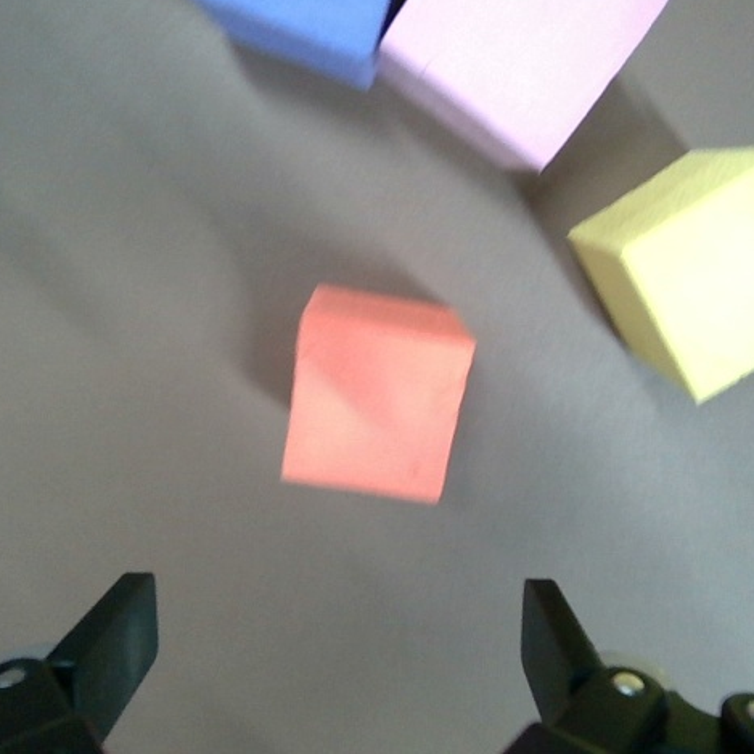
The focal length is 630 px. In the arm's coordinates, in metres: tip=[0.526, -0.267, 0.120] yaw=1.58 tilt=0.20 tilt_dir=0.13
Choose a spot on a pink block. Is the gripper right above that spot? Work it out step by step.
Pink block: at (508, 61)
Going straight down, the gripper lands at: (346, 491)
Error right in the picture: about 0.052 m
Error up in the picture: about 0.144 m
Picture right, in the arm's axes = (cos(yaw), sin(yaw)) = (cos(1.58), sin(1.58)) = (-0.009, 1.000)
Picture up, in the arm's axes = (-sin(yaw), cos(yaw)) = (-1.000, -0.009)
Move = error right * picture right + error up * picture up = 0.052 * (-0.009, 1.000) + 0.144 * (-1.000, -0.009) = (-0.144, 0.051) m
Goal = tip + move = (0.526, -0.267) + (-0.144, 0.051) = (0.382, -0.216) m
Length of the move = sqrt((-0.144)^2 + 0.051^2) = 0.153 m
Lined up (within 0.02 m)? 0.153 >= 0.02, so no
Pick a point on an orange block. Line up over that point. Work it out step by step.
Orange block: at (383, 364)
Going straight down, the gripper lands at: (346, 491)
Error right in the picture: about 0.013 m
Error up in the picture: about 0.049 m
Picture right, in the arm's axes = (cos(yaw), sin(yaw)) = (cos(1.58), sin(1.58)) = (-0.009, 1.000)
Picture up, in the arm's axes = (-sin(yaw), cos(yaw)) = (-1.000, -0.009)
Move = error right * picture right + error up * picture up = 0.013 * (-0.009, 1.000) + 0.049 * (-1.000, -0.009) = (-0.049, 0.013) m
Goal = tip + move = (0.526, -0.267) + (-0.049, 0.013) = (0.477, -0.254) m
Length of the move = sqrt((-0.049)^2 + 0.013^2) = 0.051 m
Lined up to begin with (within 0.02 m)? 0.051 >= 0.02, so no
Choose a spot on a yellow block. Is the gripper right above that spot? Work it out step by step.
Yellow block: at (713, 267)
Going straight down, the gripper lands at: (346, 491)
Error right in the picture: about 0.124 m
Error up in the picture: about 0.081 m
Picture right, in the arm's axes = (cos(yaw), sin(yaw)) = (cos(1.58), sin(1.58)) = (-0.009, 1.000)
Picture up, in the arm's axes = (-sin(yaw), cos(yaw)) = (-1.000, -0.009)
Move = error right * picture right + error up * picture up = 0.124 * (-0.009, 1.000) + 0.081 * (-1.000, -0.009) = (-0.082, 0.123) m
Goal = tip + move = (0.526, -0.267) + (-0.082, 0.123) = (0.444, -0.144) m
Length of the move = sqrt((-0.082)^2 + 0.123^2) = 0.148 m
Lined up (within 0.02 m)? 0.148 >= 0.02, so no
